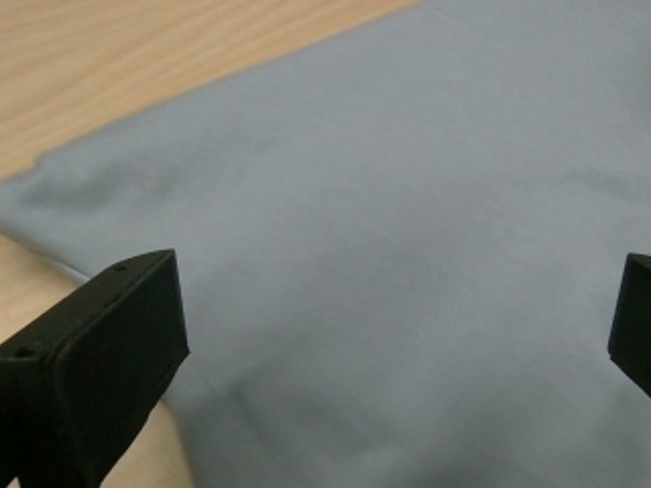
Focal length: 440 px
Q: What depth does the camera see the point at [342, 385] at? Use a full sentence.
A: The distance between the lens and the point at [342, 385] is 5.1 inches.
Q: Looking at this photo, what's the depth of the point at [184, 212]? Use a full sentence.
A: Looking through the camera, the point at [184, 212] is about 6.3 inches away.
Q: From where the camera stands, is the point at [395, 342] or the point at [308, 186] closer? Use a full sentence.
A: Between the point at [395, 342] and the point at [308, 186], the one closer to the camera is the point at [395, 342].
